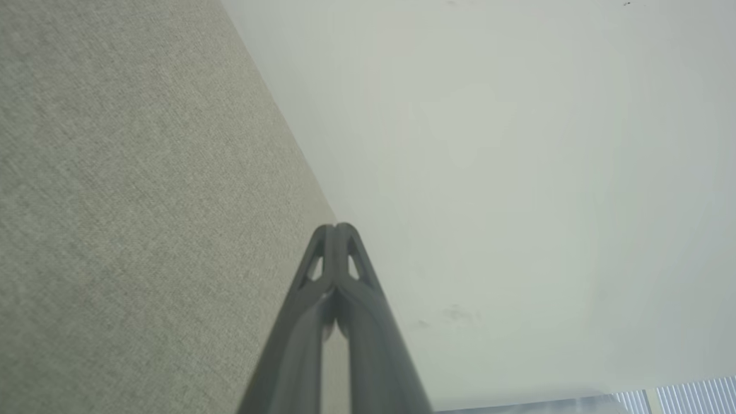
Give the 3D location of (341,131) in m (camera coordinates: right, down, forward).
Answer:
(-0.050, -0.142, 0.659)

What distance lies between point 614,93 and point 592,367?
86.7 cm

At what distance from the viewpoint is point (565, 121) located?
625 mm

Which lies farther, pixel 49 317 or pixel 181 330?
pixel 181 330

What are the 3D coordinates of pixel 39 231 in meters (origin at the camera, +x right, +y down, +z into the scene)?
(-0.134, 0.010, 0.131)

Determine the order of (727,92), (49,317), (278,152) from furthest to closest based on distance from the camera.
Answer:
(727,92)
(278,152)
(49,317)

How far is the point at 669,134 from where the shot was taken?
0.625m

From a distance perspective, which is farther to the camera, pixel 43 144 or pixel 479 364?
pixel 479 364

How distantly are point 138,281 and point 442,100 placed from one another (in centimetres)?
55.7

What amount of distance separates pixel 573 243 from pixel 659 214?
0.170 m

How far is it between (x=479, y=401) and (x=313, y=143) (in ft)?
3.620

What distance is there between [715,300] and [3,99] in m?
1.245

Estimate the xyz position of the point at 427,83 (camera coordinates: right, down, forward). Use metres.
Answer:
(0.101, -0.210, 0.598)

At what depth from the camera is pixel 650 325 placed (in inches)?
36.51

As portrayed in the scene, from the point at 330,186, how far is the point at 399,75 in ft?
0.856

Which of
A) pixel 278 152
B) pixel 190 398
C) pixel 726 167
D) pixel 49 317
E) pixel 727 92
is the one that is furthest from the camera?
pixel 726 167

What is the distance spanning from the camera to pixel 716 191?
68.1 centimetres

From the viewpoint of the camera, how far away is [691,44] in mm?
535

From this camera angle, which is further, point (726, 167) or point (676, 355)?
point (676, 355)

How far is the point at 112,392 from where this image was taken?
0.472 ft

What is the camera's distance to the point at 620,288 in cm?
85.4

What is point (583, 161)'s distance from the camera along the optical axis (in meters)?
0.668

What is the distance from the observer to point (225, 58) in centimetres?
29.9
